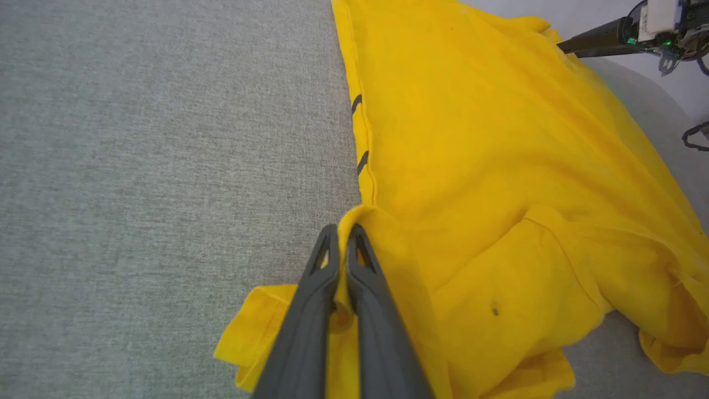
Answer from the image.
From this vantage point, how far off is point (134, 225)? I need it in millimetres.
=> 123 millimeters or so.
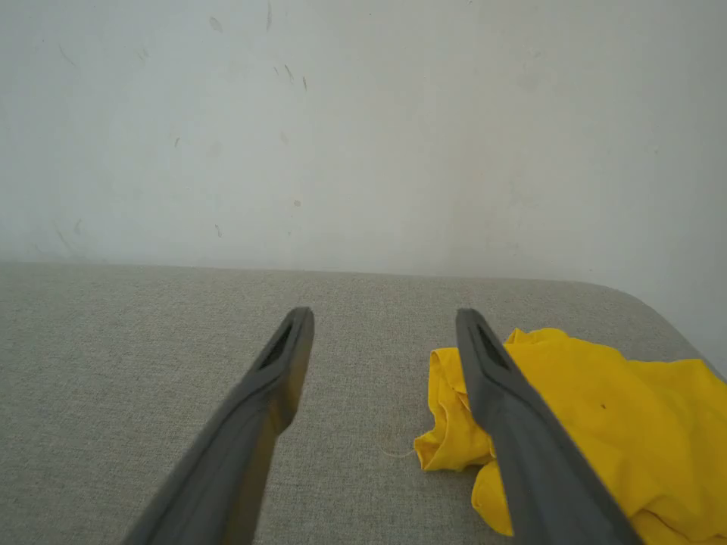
From this vantage point, how far off is point (460, 79)? I need it in millimetres.
=> 430 millimeters or so.
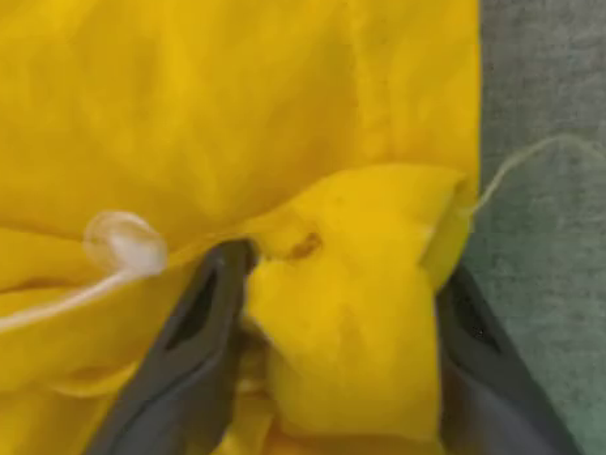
From this vantage point, how far off is point (400, 24)? I need it in millimetres.
=> 87 millimeters or so.
